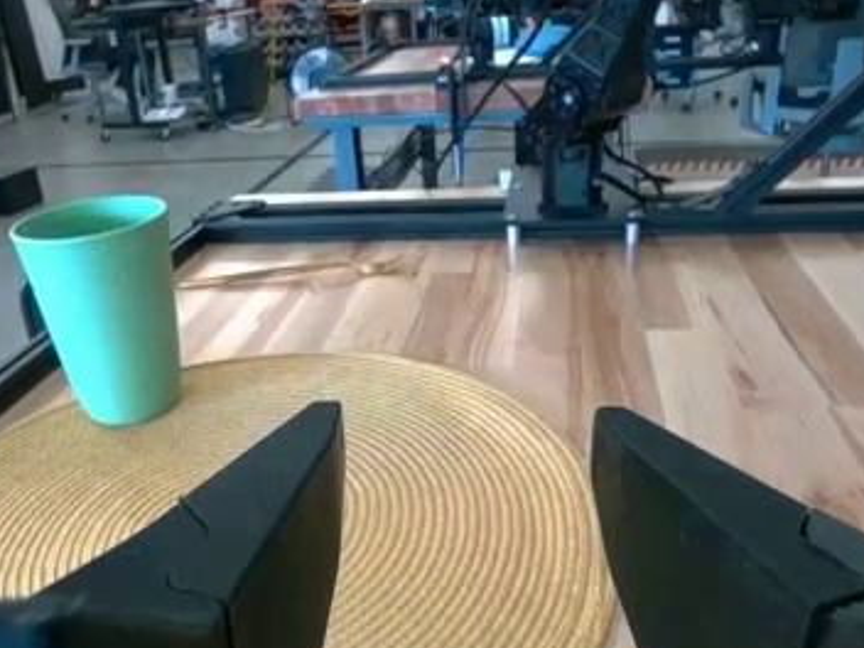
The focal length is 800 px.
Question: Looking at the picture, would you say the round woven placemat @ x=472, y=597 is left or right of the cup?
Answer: right

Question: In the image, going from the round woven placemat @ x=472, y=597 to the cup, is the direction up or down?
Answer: up

